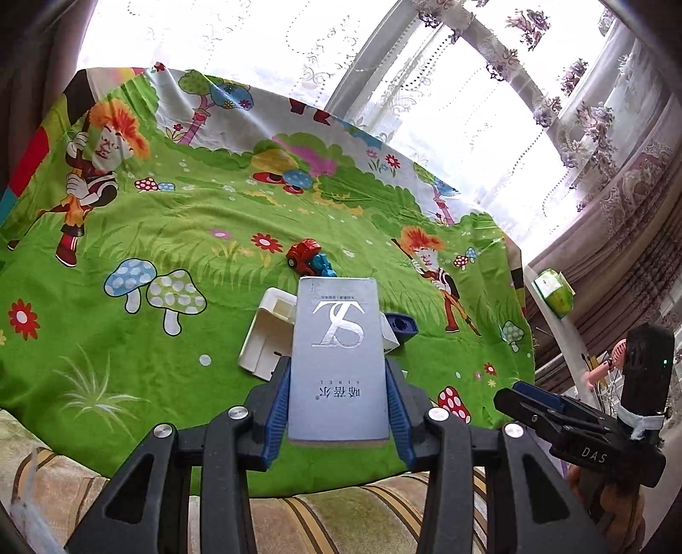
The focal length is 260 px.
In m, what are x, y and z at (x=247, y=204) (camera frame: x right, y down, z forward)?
(-0.129, -0.130, 0.347)

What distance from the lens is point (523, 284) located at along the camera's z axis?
1.555 ft

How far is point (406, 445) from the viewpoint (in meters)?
0.069

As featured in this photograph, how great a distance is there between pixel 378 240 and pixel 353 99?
14.34 inches

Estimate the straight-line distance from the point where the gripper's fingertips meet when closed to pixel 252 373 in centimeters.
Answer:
10.2

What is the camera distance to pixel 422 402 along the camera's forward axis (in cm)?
8.4

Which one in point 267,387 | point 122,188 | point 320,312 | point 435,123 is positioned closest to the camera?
point 267,387

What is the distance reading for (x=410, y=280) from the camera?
1.419 ft

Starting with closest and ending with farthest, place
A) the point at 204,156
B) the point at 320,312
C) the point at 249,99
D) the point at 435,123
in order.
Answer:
the point at 320,312
the point at 204,156
the point at 249,99
the point at 435,123

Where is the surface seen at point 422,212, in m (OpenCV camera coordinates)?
(0.202, -0.195, 0.578)

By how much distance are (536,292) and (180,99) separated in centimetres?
94.2

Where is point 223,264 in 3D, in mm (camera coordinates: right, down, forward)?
(-119, -32, 260)

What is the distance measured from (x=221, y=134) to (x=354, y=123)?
0.318m

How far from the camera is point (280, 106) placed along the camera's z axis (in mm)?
431

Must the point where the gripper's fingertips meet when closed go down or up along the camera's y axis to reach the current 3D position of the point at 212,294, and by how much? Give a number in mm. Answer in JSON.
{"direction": "up", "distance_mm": 35}

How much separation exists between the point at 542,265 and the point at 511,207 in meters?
0.312

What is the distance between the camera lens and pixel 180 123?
321 millimetres

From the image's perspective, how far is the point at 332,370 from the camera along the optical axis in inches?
4.18

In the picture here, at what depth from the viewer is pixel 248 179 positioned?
392 mm

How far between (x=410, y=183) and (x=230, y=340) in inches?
22.15

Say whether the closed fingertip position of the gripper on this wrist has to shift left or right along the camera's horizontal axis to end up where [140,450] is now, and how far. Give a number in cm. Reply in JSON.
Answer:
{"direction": "left", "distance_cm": 5.8}

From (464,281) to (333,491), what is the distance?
18.40 inches

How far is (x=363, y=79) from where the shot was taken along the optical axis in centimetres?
45.3

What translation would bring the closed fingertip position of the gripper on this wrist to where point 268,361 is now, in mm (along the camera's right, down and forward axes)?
(-58, 22, 86)

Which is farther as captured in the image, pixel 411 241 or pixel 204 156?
pixel 411 241

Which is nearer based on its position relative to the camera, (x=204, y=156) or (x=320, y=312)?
(x=320, y=312)

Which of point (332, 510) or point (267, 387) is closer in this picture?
point (267, 387)
